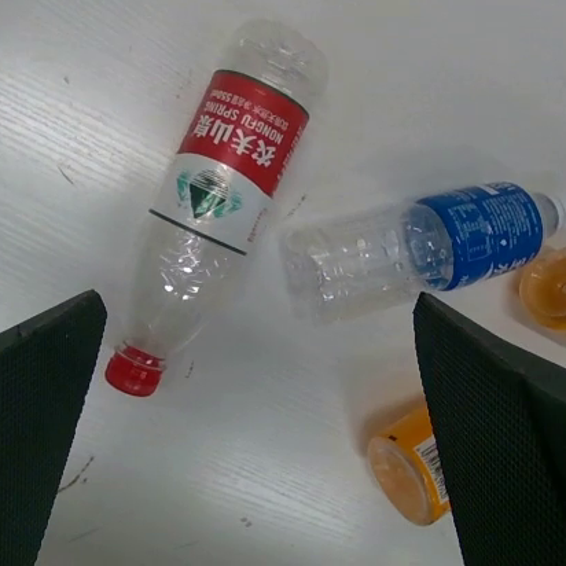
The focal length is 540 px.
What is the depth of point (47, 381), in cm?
11.3
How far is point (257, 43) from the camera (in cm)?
34.7
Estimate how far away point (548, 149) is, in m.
0.412
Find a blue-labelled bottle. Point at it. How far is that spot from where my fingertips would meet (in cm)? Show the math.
Where the fingertips would meet: pixel (255, 301), depth ≈ 14.9 cm
Blue-labelled bottle: pixel (357, 264), depth ≈ 37.9 cm
Forward = object depth − fingertip depth = 37.9 − 14.9 = 23.0 cm
Right of the fingertips ≈ 6.2 cm
Down from the fingertips ≈ 0.0 cm
Distance = √(forward² + right² + down²) = √(23.0² + 6.2² + 0.0²) = 23.8 cm
